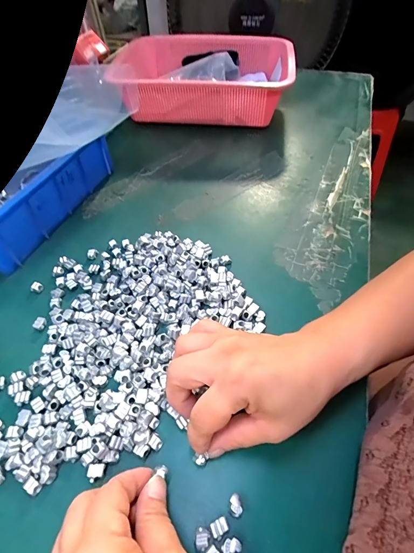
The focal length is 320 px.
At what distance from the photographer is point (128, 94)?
20.02 inches

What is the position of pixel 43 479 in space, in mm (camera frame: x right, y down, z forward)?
(-117, 145, 227)

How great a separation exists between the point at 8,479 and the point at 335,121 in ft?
2.071

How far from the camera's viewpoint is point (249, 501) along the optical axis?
222mm

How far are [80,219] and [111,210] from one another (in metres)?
0.040

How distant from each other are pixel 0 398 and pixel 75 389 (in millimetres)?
67

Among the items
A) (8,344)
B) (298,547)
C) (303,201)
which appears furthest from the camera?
(303,201)

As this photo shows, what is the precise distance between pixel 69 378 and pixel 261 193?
0.320 m

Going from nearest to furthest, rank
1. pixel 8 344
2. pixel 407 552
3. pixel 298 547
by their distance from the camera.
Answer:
pixel 407 552 → pixel 298 547 → pixel 8 344

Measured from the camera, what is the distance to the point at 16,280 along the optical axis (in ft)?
1.152

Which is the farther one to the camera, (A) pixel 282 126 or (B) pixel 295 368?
(A) pixel 282 126

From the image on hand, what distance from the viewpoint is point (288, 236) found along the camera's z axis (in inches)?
15.18

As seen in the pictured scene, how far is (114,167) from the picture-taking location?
1.567ft

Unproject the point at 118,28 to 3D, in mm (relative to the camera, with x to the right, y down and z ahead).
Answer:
(-403, -1123, 1447)

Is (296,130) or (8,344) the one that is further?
(296,130)

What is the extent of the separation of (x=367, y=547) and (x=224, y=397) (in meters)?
0.105

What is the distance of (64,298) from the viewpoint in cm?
33.0

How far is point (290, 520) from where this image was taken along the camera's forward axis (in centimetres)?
21.4

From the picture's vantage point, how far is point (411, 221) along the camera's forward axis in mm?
1390

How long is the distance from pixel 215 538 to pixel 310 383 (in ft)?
0.379

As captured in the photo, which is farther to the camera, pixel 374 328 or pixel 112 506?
pixel 374 328

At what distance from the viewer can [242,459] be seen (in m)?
0.237

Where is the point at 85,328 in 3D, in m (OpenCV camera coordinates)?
(-0.112, 0.048, 0.294)
